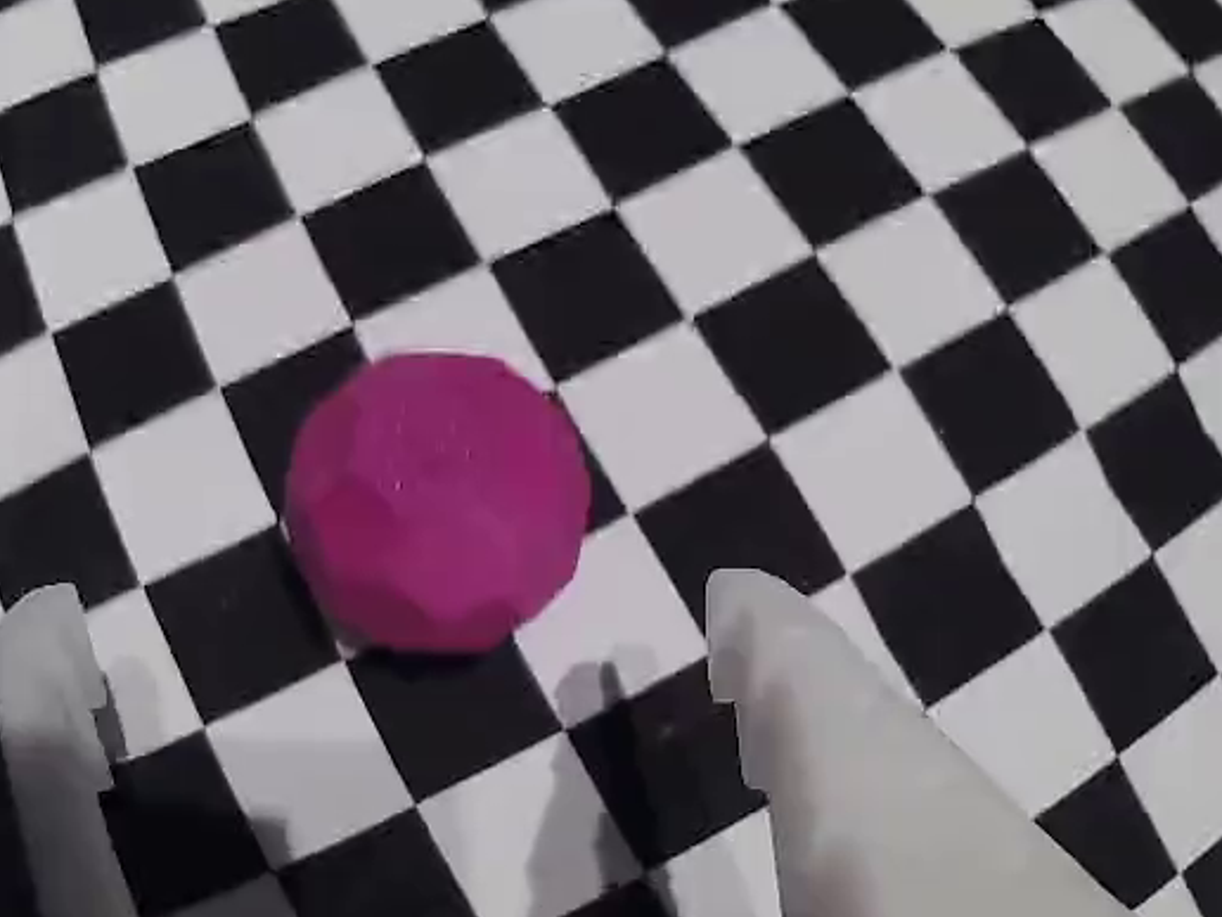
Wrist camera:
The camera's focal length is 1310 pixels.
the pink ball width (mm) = 32
